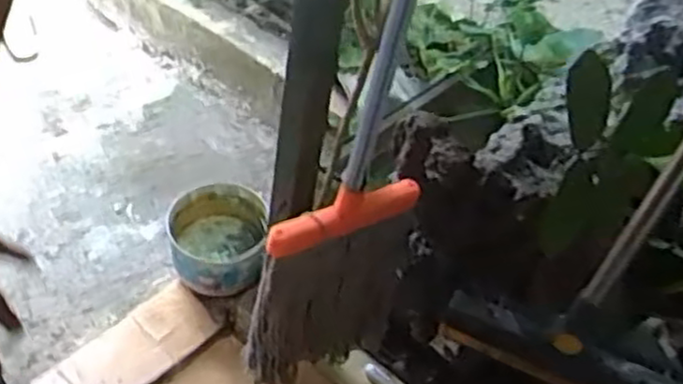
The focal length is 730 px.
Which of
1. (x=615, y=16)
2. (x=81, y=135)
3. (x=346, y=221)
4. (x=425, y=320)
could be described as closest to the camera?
(x=346, y=221)

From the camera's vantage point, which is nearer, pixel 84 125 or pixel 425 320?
pixel 425 320

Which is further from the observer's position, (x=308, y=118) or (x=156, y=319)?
(x=156, y=319)

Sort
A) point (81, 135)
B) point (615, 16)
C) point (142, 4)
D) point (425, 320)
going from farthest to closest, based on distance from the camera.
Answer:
point (615, 16) > point (142, 4) > point (81, 135) > point (425, 320)

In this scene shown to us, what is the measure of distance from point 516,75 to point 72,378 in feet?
3.288

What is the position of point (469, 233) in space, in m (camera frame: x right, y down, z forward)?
(0.153, 0.050, 0.961)

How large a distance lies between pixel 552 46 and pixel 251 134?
0.689 m

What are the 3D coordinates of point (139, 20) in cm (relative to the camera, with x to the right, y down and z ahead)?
(-54.1, -46.1, 188.7)

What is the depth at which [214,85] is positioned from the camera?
5.912 ft

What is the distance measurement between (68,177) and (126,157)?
14.7cm

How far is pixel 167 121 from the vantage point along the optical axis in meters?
1.822

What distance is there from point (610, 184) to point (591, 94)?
17.7 centimetres

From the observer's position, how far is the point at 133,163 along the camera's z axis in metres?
1.632

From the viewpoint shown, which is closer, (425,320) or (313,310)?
(313,310)

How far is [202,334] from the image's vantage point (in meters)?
1.235

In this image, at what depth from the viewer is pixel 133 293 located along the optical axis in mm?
1380

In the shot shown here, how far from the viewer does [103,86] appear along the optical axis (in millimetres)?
1783

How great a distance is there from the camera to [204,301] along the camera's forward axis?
4.132 ft

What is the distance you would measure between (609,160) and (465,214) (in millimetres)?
172

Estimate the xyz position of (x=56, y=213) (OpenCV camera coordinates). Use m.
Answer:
(-0.597, 0.046, 1.467)

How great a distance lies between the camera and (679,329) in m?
1.349

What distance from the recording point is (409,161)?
0.989 metres

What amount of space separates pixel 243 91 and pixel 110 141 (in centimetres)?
34.7
